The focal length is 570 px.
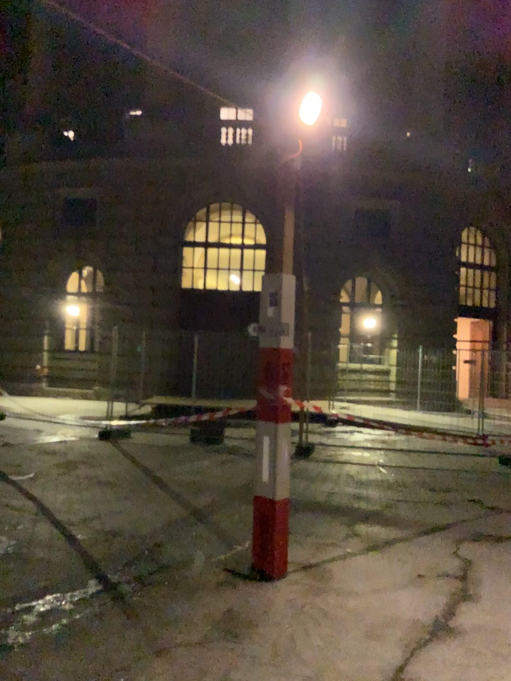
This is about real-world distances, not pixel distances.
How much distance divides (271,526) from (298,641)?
3.08ft

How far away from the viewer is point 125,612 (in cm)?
309

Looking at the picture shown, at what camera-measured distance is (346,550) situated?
173 inches

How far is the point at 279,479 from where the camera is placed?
12.6 feet

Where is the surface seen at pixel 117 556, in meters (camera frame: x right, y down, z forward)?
(-0.94, 1.53, 3.91)

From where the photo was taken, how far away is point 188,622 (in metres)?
3.01

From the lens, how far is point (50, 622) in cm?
291

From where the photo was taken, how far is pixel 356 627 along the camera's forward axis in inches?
120

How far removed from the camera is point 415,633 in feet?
9.94

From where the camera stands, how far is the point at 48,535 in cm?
422

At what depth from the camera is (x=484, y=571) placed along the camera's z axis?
4.05 meters

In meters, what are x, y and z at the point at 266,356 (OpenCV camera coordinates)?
(0.08, 0.16, 3.79)

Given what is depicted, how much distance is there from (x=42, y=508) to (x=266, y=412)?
92.6 inches

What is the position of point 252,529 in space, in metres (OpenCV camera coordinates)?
(-0.01, 1.31, 3.82)
